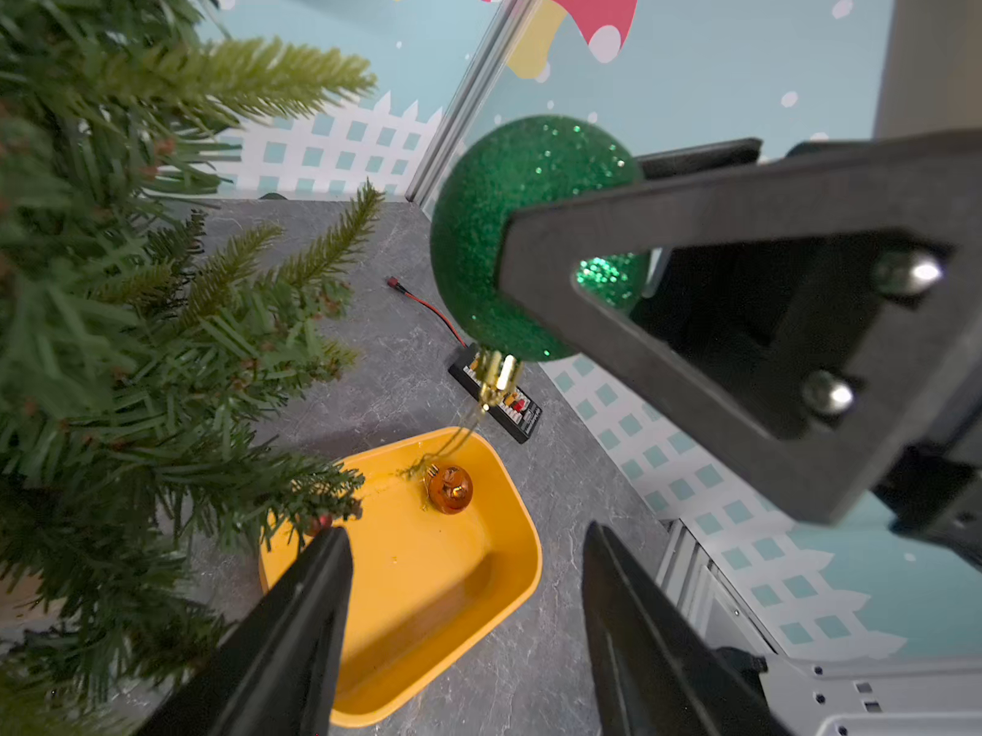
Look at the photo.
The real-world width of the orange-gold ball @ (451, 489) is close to 4.8 centimeters.
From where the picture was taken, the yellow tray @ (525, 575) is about 39.4 centimeters away.
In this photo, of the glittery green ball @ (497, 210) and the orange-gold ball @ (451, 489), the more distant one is the orange-gold ball.
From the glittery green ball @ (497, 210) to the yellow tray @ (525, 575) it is 38.2 centimeters.
